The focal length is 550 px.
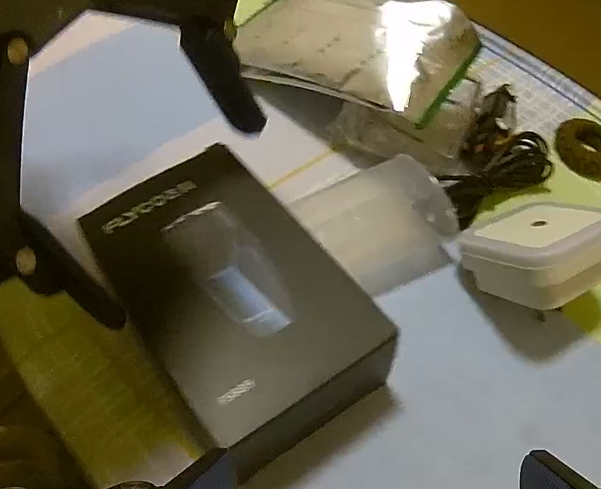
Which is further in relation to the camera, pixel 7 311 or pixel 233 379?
pixel 7 311

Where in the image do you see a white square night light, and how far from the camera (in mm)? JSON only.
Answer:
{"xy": [540, 251], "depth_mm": 215}

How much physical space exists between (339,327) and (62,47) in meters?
0.349

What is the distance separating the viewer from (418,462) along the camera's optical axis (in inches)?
8.32

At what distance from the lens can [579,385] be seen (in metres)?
0.232

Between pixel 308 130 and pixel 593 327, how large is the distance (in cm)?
19.7

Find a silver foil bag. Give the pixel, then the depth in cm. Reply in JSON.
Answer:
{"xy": [365, 42], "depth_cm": 28.7}

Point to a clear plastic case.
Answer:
(370, 225)

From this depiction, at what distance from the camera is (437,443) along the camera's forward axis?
0.710ft

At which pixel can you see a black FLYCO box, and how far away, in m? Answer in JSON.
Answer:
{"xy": [237, 294], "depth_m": 0.207}

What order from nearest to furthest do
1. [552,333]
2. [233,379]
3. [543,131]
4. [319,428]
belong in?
1. [233,379]
2. [319,428]
3. [552,333]
4. [543,131]

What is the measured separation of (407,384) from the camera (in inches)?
9.18

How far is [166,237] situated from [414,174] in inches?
4.98

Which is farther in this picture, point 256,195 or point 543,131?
point 543,131

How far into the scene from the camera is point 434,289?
0.264m

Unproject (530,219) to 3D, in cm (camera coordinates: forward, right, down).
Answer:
(24.9, 10.8, -1.4)

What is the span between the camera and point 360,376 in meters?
0.204

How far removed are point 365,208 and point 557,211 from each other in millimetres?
99

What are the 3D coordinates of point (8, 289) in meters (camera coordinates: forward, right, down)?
(0.264, -0.154, 0.018)

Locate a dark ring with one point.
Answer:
[587,144]

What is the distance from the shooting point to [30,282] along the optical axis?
16.4cm

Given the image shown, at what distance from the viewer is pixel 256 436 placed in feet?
0.585
